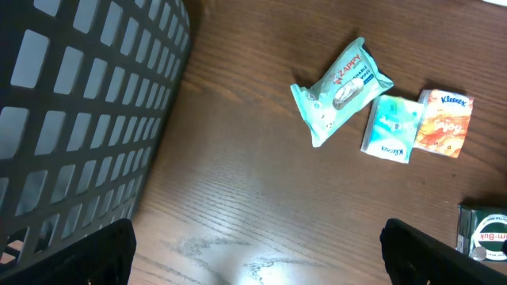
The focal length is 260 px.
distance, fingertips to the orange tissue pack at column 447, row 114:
31 cm
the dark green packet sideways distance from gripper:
27 cm to the right
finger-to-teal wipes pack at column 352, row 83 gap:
25 cm
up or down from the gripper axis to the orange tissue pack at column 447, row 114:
down
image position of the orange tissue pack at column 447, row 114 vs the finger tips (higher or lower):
higher
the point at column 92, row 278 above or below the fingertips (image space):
below
